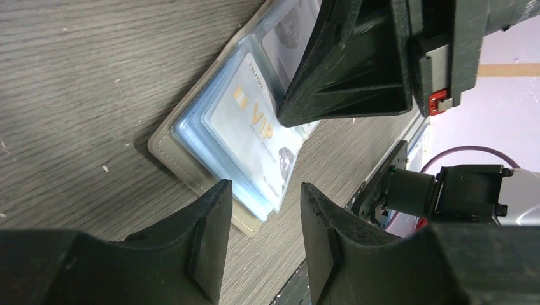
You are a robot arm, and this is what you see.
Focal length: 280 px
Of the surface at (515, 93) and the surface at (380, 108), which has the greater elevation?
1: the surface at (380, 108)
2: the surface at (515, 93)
2
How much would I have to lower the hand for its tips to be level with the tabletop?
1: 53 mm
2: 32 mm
2
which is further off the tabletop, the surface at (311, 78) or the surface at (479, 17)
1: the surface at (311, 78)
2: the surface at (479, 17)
2
